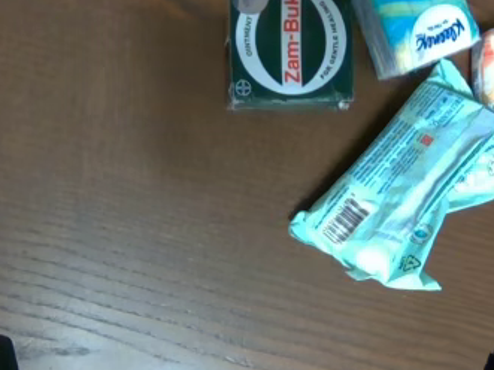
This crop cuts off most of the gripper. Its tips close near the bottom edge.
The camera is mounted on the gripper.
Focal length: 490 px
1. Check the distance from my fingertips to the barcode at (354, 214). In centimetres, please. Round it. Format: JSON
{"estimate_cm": 16}
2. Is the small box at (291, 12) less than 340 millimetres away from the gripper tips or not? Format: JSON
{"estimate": true}
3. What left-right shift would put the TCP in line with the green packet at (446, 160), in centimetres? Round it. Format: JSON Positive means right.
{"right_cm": 10}
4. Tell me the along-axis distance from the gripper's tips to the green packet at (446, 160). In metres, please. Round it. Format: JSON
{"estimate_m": 0.15}
